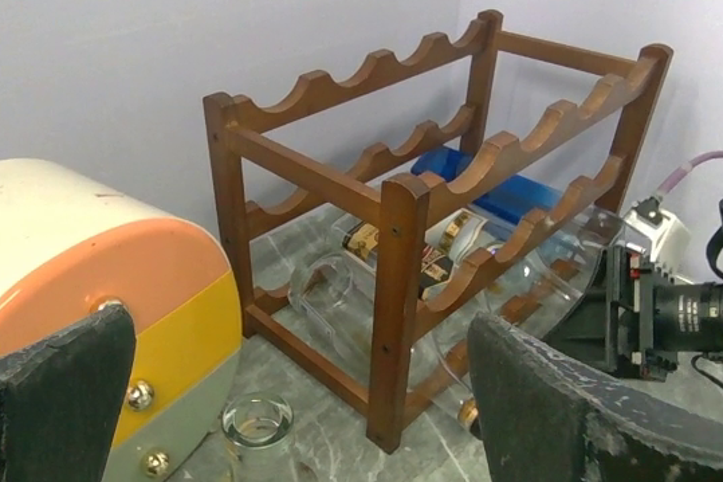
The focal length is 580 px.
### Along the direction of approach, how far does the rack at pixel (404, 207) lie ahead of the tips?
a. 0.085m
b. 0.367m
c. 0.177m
c

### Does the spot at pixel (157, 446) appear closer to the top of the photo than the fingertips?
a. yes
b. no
b

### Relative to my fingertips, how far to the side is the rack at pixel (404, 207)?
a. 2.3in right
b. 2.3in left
a

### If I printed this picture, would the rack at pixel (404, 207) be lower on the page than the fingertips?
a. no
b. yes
a

